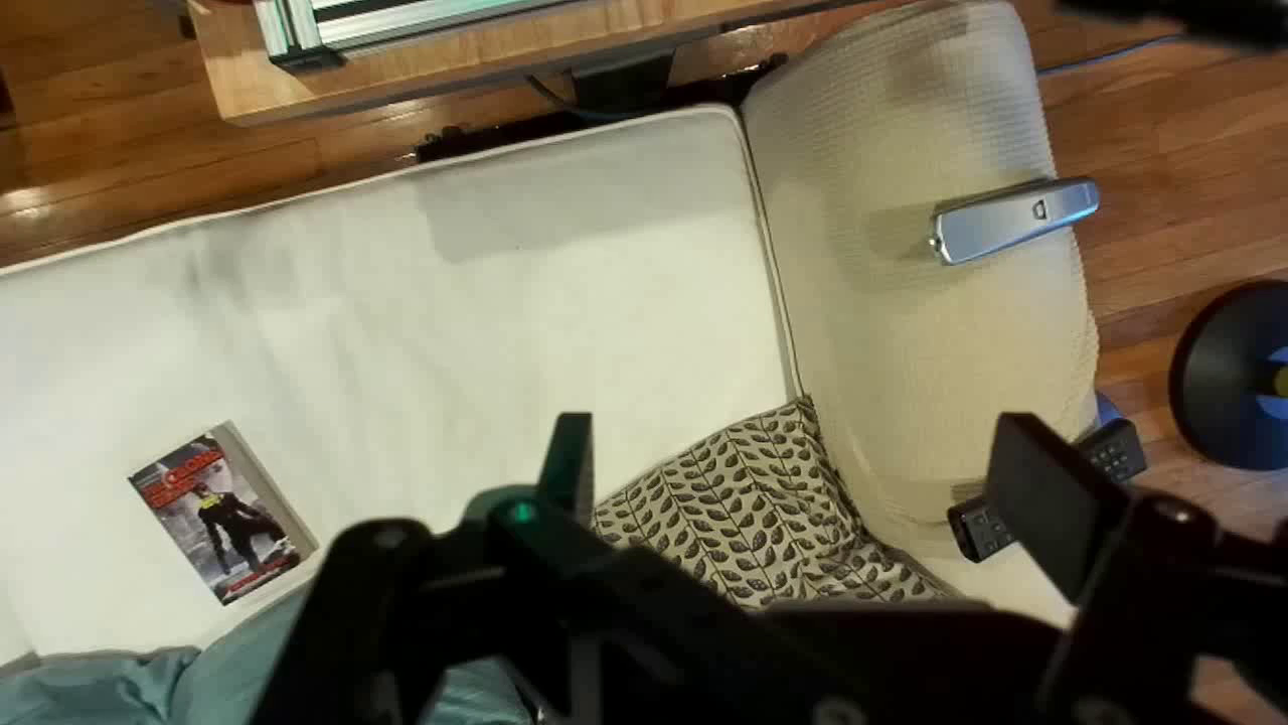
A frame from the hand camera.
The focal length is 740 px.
Depth check: which is nearer the camera, the grey remote or the book? Reply in plain English.
I'd say the grey remote.
Judging by the image, how wide do you think the grey remote is (inches)? Reply in plain English.
About 1.9 inches, judging by the image.
Estimate the camera's range to the leaf-patterned pillow. Give it in inches. Reply in plain English.
Around 29.9 inches.
